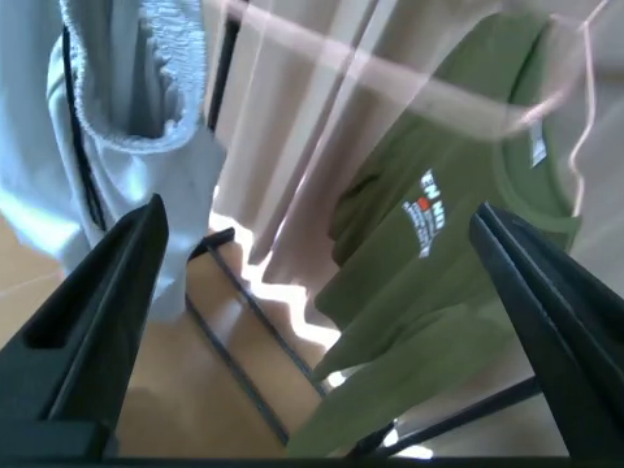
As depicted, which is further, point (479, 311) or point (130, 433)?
point (130, 433)

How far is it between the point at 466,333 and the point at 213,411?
81.7 cm

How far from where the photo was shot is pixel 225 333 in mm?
1143

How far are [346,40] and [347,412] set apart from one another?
0.61m

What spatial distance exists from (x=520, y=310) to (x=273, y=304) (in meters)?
1.14

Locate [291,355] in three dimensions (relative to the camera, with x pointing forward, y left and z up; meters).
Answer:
(1.168, 0.056, -0.335)

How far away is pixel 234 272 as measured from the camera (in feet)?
4.13

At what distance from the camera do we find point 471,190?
47.2 centimetres

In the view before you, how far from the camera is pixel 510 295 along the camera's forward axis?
0.436 feet

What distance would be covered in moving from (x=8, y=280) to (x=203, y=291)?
0.50 metres

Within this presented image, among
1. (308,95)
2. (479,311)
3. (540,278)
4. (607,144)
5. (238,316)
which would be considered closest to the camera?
(540,278)

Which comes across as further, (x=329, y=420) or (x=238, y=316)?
(x=238, y=316)

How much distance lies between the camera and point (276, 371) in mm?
1126

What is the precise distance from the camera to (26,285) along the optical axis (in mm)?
1058

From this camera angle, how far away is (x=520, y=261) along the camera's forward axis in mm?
129

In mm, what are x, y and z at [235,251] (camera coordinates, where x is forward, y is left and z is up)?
(1302, 235, -54)

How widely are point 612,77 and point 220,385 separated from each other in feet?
3.27

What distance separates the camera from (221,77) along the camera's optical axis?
103.0 cm

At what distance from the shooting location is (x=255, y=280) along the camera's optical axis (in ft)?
4.15

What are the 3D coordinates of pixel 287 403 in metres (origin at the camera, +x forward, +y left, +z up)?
(1.090, 0.062, -0.438)

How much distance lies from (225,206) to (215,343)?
0.41 metres

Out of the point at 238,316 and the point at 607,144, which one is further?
the point at 238,316

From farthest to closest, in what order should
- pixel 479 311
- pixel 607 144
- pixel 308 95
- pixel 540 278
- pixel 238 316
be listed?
pixel 238 316 > pixel 308 95 > pixel 607 144 > pixel 479 311 > pixel 540 278
